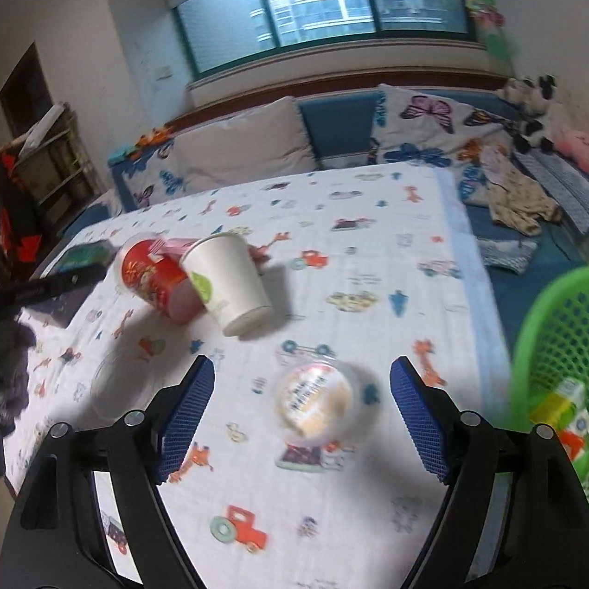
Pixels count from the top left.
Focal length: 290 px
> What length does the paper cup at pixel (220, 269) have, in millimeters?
96 mm
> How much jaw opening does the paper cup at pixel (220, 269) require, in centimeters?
5.9 cm
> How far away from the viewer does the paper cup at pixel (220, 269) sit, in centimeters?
25.0 cm
